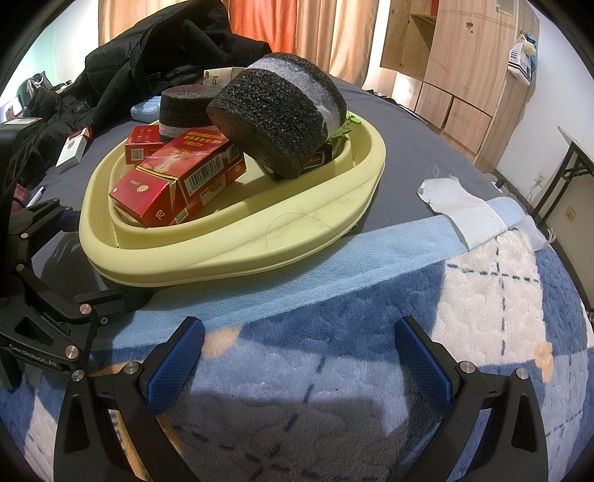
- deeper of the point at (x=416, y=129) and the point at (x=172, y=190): The point at (x=416, y=129).
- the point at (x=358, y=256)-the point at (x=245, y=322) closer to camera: The point at (x=245, y=322).
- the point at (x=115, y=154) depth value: 18 centimetres.
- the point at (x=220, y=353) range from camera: 9 centimetres.
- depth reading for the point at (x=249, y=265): 9 centimetres.
